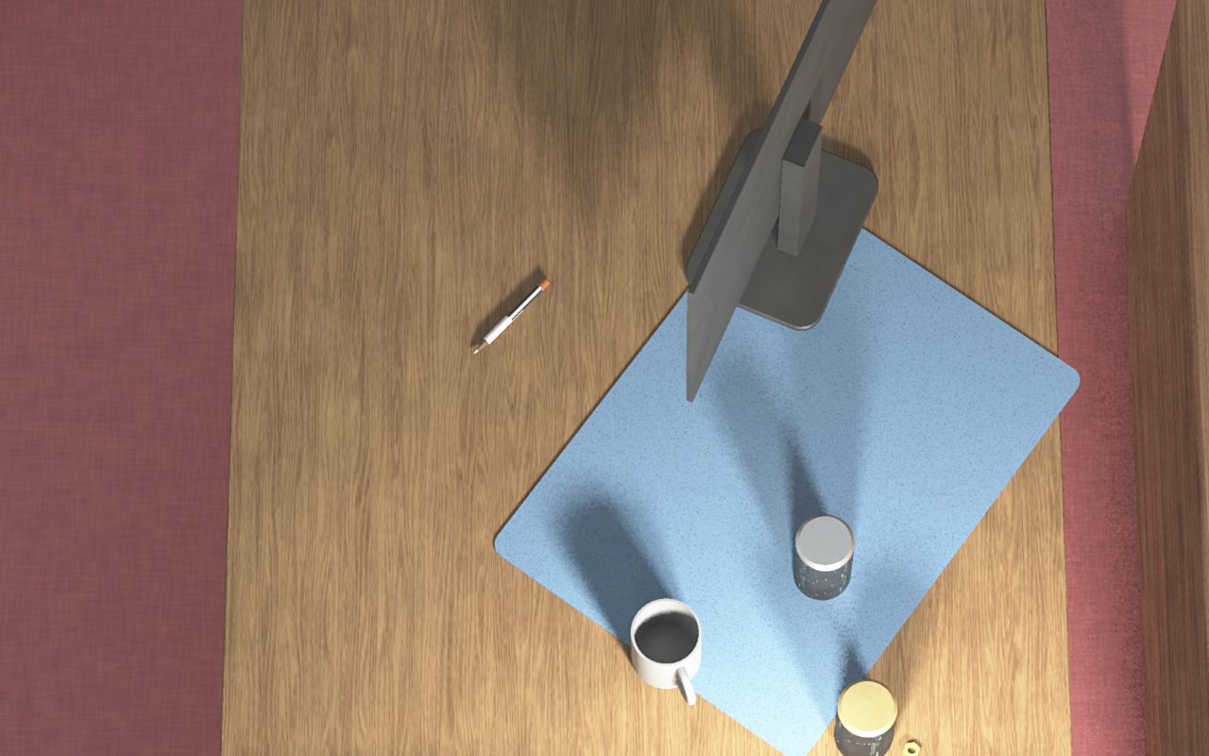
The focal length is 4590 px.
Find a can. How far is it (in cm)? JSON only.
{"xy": [824, 557], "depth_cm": 510.9}
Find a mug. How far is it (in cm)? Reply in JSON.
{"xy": [667, 645], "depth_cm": 519.9}
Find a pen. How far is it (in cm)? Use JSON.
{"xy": [514, 313], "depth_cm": 533.6}
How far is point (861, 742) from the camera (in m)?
5.068
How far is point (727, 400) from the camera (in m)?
5.303
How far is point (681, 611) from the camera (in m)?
5.152
